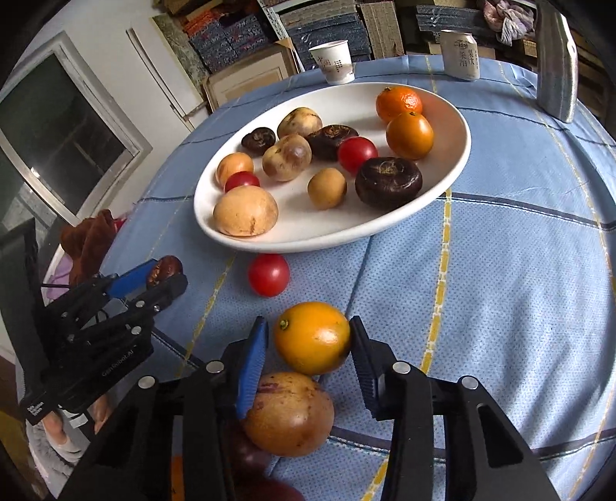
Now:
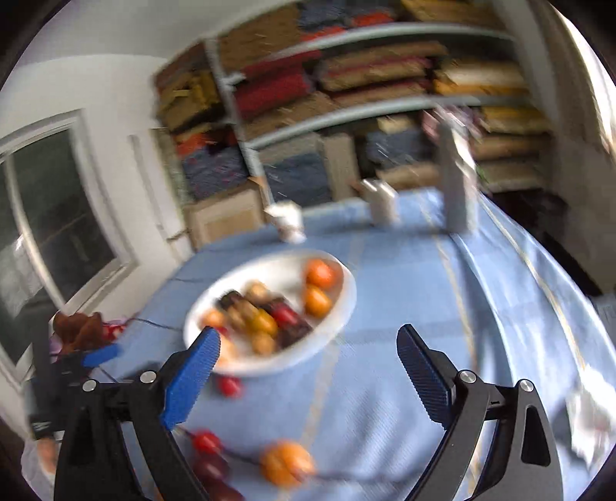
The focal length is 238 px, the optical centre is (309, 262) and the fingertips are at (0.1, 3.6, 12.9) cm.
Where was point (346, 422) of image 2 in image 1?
[487, 352]
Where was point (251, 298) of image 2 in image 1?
[295, 128]
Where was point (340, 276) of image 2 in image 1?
[438, 106]
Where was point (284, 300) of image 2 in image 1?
[351, 130]
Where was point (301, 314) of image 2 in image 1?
[384, 148]
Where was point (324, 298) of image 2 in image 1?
[426, 126]
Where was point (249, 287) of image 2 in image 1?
[290, 117]
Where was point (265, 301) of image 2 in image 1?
[319, 131]
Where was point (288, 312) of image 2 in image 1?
[361, 144]
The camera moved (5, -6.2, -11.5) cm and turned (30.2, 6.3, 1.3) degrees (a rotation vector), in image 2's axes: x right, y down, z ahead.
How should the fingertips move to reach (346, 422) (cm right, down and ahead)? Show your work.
Match in image 1: (487, 352)
Lens distortion: too large to triangulate
Depth ≈ 18.0 cm
Right of the camera ≈ 3.4 cm
Down from the camera ≈ 14.6 cm
Offset = (right, down, depth) − fingertips = (3.4, 14.6, 18.0) − (0.1, 3.6, 12.9) = (3.3, 11.0, 5.1) cm
Would the fingertips close on that exact spot? no
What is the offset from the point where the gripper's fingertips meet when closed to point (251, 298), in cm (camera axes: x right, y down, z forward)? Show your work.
Match in image 1: (295, 128)
Lens distortion: too large to triangulate
Depth ≈ 34.6 cm
Right of the camera ≈ -8.7 cm
Down from the camera ≈ 5.3 cm
Offset = (right, down, depth) − fingertips = (-8.7, 5.3, 34.6) − (0.1, 3.6, 12.9) = (-8.8, 1.7, 21.7) cm
Would the fingertips close on that exact spot? no
